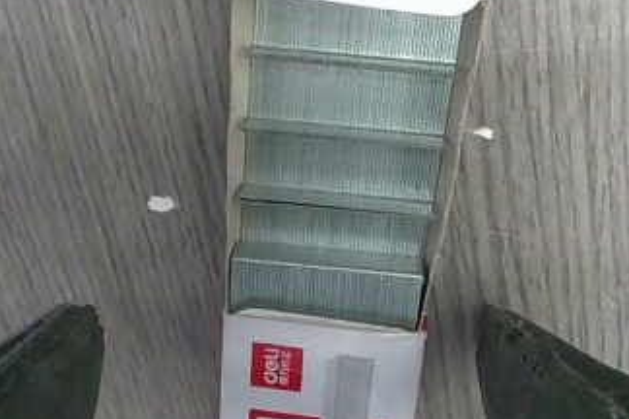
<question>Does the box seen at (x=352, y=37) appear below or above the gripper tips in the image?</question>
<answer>above</answer>
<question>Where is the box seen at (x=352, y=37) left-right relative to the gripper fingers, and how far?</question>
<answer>right by 0.5 in</answer>
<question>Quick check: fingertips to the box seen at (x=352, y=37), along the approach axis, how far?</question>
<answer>1.1 in</answer>
